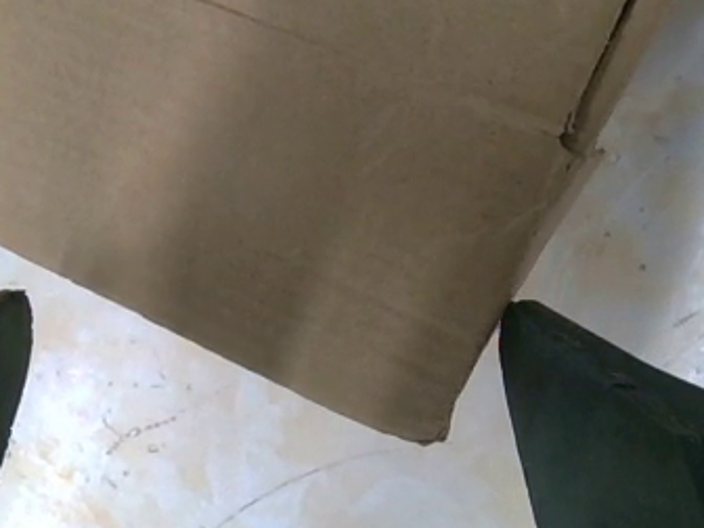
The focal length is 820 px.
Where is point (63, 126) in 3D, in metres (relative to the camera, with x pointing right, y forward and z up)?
(-0.052, 0.143, 0.025)

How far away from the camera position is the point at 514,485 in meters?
0.223

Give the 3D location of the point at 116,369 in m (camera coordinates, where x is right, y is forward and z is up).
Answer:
(-0.073, 0.253, -0.033)

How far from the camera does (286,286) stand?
0.462 feet

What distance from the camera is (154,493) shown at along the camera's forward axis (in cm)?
26.3

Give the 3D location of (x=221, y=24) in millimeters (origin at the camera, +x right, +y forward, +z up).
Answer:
(-21, 130, 39)

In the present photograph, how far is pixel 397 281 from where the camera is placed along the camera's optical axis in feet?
0.441

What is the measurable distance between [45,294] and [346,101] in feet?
0.526

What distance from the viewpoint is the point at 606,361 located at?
0.115 meters

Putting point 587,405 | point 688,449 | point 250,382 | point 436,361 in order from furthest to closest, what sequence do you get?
point 250,382 > point 436,361 > point 587,405 > point 688,449

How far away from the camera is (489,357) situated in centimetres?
21.4

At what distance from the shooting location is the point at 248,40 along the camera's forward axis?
130 mm

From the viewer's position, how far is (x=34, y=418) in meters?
0.270

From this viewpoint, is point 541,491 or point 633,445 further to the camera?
point 541,491

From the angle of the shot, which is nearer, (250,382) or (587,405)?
(587,405)

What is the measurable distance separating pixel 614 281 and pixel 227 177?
4.07 inches

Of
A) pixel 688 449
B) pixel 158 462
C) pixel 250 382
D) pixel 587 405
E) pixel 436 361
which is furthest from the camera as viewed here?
pixel 158 462

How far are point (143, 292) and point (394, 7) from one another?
6.8cm

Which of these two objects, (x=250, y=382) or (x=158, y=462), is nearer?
(x=250, y=382)

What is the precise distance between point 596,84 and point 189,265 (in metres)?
0.073

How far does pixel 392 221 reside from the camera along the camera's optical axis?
0.132 meters

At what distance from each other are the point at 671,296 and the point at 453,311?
8.4 centimetres

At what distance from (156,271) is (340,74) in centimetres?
5.0
